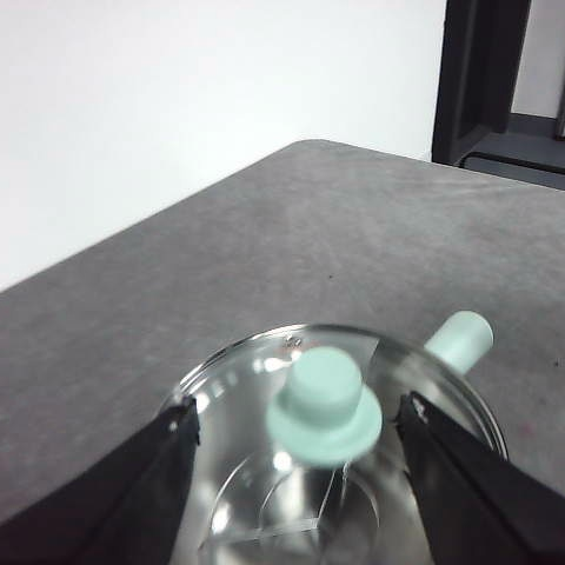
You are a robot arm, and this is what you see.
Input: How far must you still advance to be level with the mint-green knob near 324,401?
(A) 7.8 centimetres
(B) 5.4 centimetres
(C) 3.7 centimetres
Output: (A) 7.8 centimetres
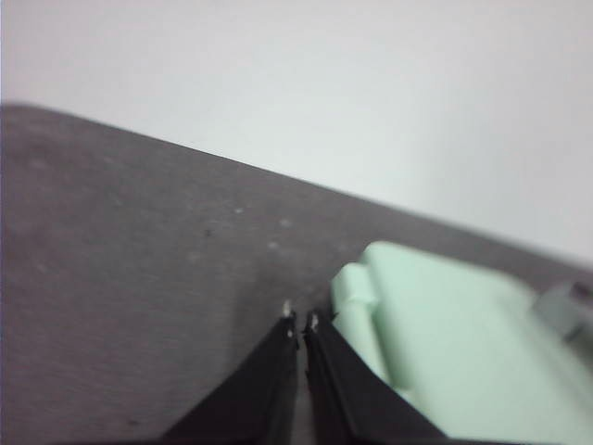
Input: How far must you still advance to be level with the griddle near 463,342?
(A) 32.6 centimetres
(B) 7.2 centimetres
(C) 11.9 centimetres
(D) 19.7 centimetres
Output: (C) 11.9 centimetres
